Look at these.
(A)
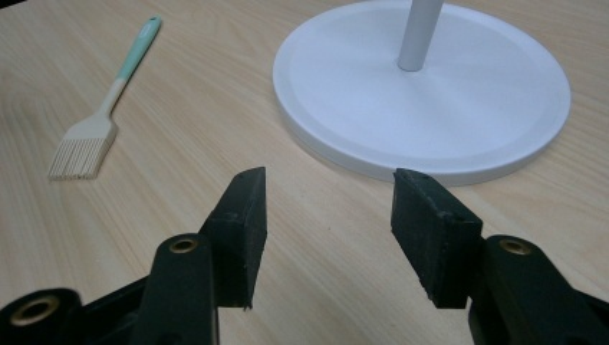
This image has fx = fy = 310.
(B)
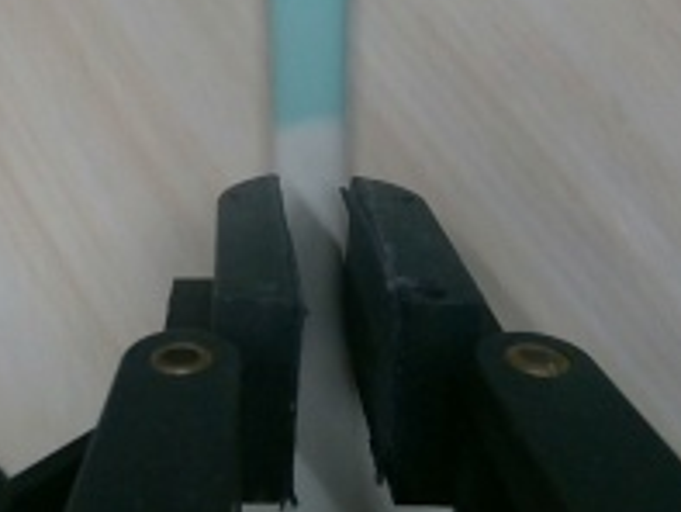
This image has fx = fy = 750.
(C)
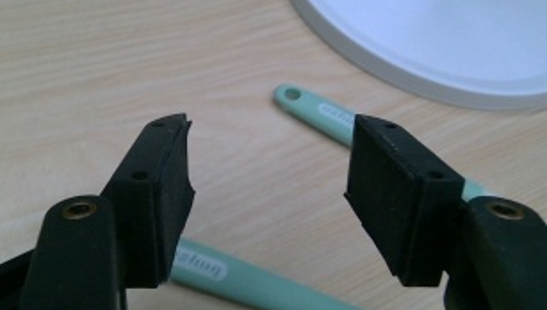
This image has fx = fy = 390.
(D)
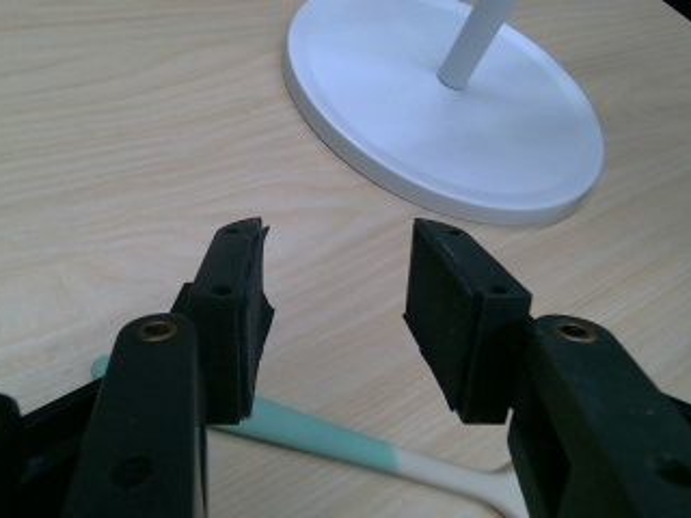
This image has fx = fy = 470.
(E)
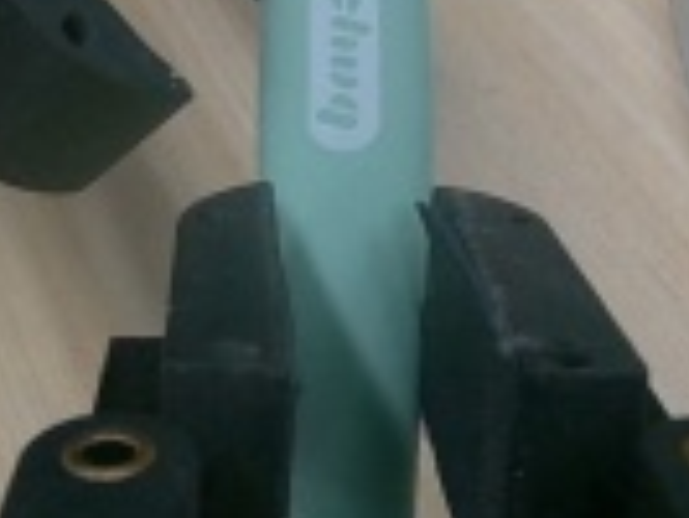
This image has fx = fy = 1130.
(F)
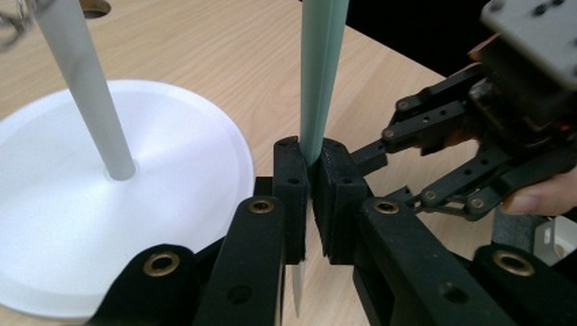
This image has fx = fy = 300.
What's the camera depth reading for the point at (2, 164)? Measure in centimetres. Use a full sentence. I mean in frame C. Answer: The photo places the point at (2, 164) at a depth of 14.8 cm.
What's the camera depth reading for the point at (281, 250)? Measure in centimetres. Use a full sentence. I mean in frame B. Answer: The distance between the lens and the point at (281, 250) is 8.1 cm.
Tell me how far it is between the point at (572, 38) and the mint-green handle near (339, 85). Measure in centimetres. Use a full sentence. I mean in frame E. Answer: distance from the point at (572, 38) to the mint-green handle near (339, 85) is roughly 10.9 cm
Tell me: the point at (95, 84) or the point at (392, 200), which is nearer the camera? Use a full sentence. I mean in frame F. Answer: Comparing how far the point at (95, 84) and the point at (392, 200) are from the camera, the nearer is the point at (392, 200).
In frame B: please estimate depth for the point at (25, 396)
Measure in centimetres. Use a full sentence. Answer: The point at (25, 396) appears at a camera distance of 11.0 cm.
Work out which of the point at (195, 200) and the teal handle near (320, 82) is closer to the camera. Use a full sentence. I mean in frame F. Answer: Between the point at (195, 200) and the teal handle near (320, 82), the lens is nearest to the teal handle near (320, 82).
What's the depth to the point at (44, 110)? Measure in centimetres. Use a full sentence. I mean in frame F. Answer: Seen from the camera, the point at (44, 110) lies at a depth of 24.8 cm.
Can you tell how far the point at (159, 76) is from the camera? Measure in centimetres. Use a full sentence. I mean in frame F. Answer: The point at (159, 76) appears at a camera distance of 31.4 cm.
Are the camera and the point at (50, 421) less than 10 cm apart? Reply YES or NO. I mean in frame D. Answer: YES
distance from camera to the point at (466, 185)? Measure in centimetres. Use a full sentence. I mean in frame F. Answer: The distance between the lens and the point at (466, 185) is 15.9 cm.
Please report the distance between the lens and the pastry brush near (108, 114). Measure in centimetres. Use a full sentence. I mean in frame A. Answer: The distance from the camera to the pastry brush near (108, 114) comes out to 22.9 cm.
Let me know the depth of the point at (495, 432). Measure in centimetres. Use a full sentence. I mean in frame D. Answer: The point at (495, 432) appears at a camera distance of 18.8 cm.
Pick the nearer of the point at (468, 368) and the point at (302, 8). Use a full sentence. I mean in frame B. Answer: Between the point at (468, 368) and the point at (302, 8), the one closer to the camera is the point at (468, 368).
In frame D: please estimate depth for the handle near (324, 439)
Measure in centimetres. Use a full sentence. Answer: The distance between the lens and the handle near (324, 439) is 16.1 cm.
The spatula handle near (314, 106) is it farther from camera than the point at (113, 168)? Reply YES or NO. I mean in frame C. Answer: YES
